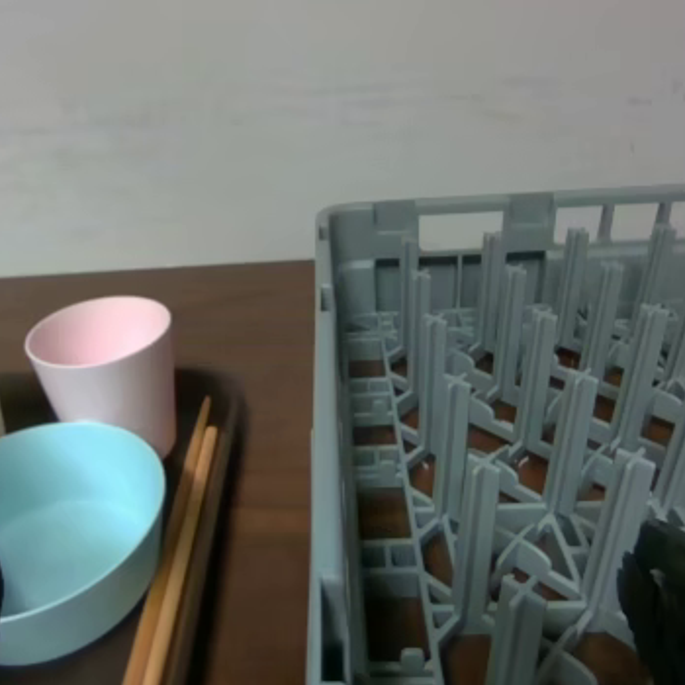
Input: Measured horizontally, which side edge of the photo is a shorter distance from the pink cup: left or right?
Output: left
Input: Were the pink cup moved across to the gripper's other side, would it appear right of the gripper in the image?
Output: yes
